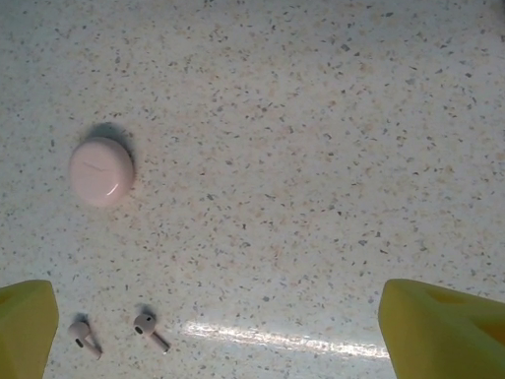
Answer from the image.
**Can you tell me the distance from the gripper's fingers to the round pale pink charging case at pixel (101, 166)?
(1) 14.4 inches
(2) 3.8 inches
(3) 7.4 inches**
(3) 7.4 inches

